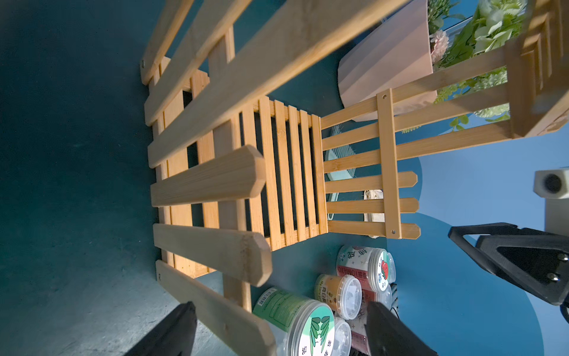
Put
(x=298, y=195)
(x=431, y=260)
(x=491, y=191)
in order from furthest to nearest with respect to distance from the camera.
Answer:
(x=431, y=260), (x=491, y=191), (x=298, y=195)

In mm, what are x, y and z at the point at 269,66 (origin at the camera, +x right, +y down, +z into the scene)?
(-4, -43, 72)

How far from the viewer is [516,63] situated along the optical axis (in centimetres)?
20.6

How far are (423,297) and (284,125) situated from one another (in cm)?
71.9

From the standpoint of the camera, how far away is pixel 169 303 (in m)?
0.203

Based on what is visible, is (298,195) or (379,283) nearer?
(298,195)

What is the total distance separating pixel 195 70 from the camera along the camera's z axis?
0.408 feet

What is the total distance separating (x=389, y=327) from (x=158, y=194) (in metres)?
0.187

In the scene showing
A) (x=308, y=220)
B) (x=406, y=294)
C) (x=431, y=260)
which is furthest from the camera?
(x=406, y=294)

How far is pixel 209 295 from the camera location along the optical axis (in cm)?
11.4

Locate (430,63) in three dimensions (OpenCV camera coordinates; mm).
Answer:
(254, -207, 339)

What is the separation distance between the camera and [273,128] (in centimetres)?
31.5

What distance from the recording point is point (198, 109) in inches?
4.47

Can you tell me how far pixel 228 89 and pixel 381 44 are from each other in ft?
1.404

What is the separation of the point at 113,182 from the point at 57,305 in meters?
0.094

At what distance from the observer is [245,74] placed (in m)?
0.082

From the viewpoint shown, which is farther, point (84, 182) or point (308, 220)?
point (308, 220)

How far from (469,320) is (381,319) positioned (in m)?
0.775

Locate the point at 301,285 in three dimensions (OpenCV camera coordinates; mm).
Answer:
(36, 150, 350)

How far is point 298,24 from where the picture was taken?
61 mm

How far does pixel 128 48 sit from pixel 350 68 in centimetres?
40.6

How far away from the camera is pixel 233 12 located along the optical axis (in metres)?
0.090

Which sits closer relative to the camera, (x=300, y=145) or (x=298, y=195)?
(x=298, y=195)
